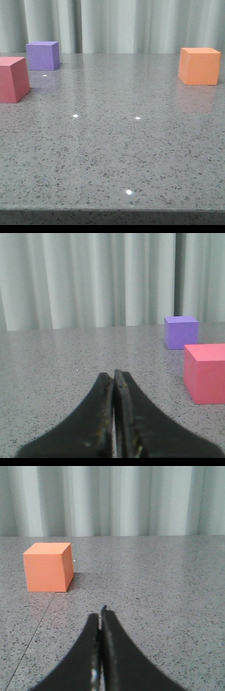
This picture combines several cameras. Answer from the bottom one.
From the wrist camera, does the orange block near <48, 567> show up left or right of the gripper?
left
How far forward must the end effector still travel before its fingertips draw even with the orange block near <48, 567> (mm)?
251 mm
